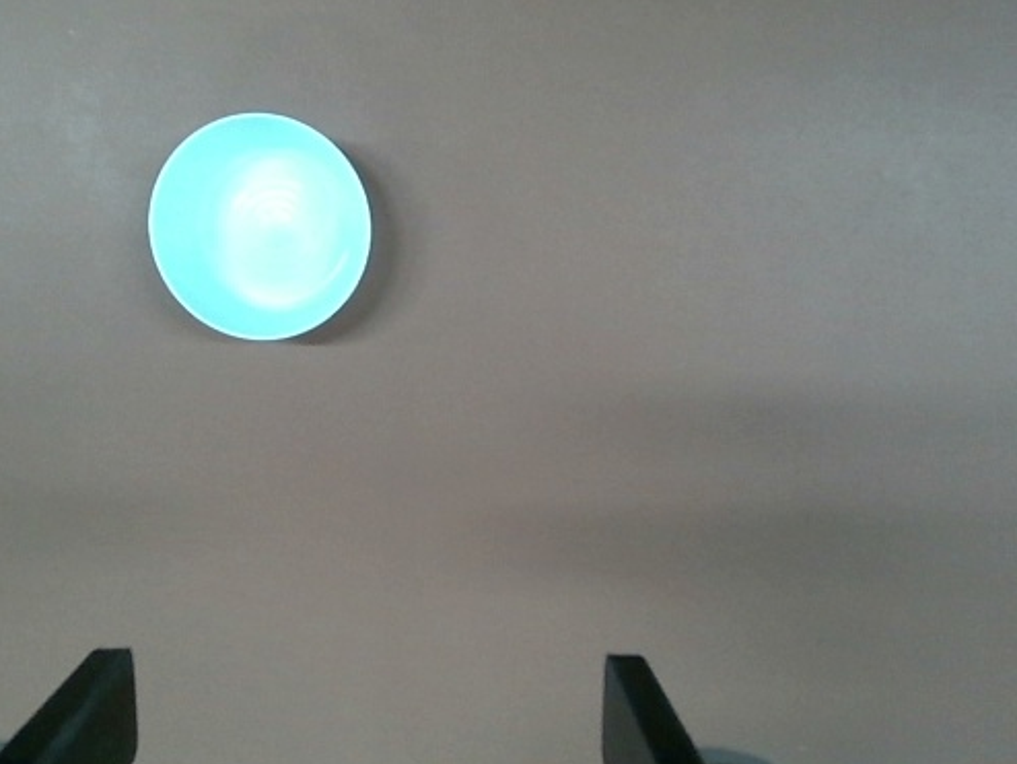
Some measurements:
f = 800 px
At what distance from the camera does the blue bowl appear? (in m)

About 0.469 m

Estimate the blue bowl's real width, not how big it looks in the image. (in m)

About 0.124 m

